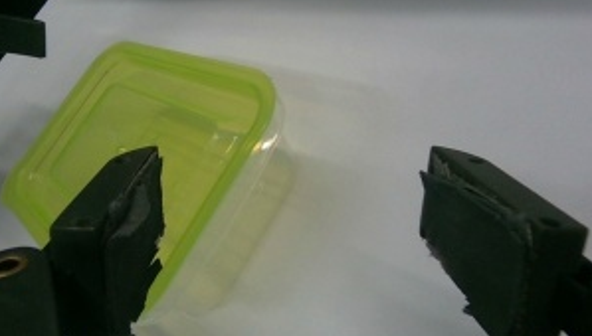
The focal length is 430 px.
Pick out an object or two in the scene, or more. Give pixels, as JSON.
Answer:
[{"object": "tub", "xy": [155, 143]}]

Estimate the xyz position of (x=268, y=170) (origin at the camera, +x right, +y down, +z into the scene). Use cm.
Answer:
(-1.4, 0.1, 21.1)

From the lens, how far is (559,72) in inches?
6.67

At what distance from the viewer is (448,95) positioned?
7.33 inches

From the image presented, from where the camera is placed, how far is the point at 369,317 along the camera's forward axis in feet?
0.52

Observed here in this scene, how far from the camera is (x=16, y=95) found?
39.5 cm

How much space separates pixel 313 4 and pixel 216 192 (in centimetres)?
14.7

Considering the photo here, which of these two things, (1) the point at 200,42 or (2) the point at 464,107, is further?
(1) the point at 200,42

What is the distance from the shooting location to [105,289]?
68mm

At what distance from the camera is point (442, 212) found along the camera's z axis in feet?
0.32

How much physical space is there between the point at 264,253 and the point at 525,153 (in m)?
0.11

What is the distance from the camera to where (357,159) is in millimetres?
192

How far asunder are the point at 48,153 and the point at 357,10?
18.7 centimetres

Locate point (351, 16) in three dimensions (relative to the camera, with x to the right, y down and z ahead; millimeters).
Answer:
(30, -82, 233)

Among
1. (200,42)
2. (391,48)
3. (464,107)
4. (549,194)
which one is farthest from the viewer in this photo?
(200,42)

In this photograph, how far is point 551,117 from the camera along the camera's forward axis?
16.3cm

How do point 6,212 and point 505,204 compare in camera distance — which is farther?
point 6,212

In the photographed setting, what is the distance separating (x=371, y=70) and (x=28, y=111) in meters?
0.32
